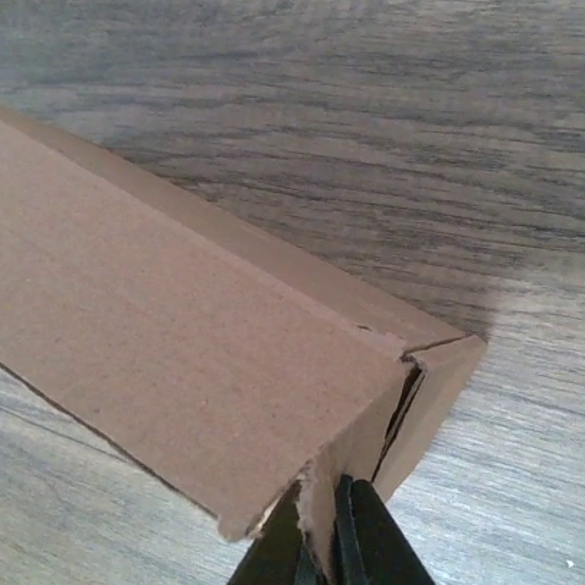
What distance along the pointing axis separates the jaws from the box @ <251, 371> in m? -> 0.006 m
Could you tell me how far to the left or right the box @ <251, 371> is from the fingers in m? -> Left 0.013 m
